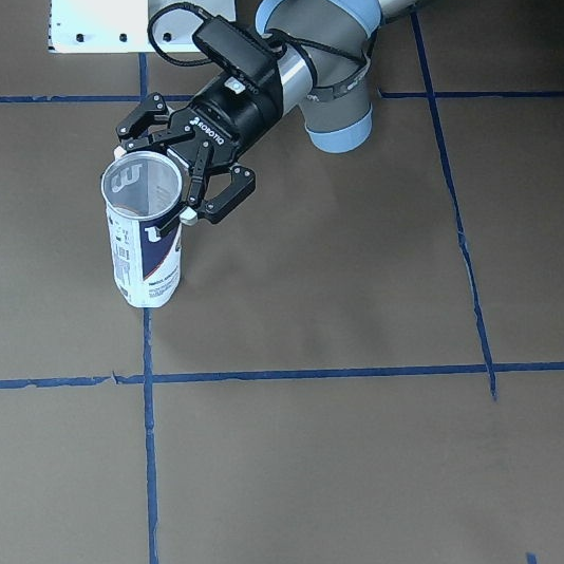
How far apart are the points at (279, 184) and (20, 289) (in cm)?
35.7
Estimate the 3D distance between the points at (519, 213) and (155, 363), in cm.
51.4
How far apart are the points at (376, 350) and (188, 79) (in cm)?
45.2
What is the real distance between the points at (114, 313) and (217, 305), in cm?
12.3
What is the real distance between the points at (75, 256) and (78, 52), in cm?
31.7
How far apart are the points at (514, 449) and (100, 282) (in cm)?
51.2
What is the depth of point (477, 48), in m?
1.060
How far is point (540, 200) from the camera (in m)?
0.961
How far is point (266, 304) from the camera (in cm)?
88.0
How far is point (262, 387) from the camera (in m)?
0.835
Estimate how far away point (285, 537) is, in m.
0.774
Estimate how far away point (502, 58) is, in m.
1.057
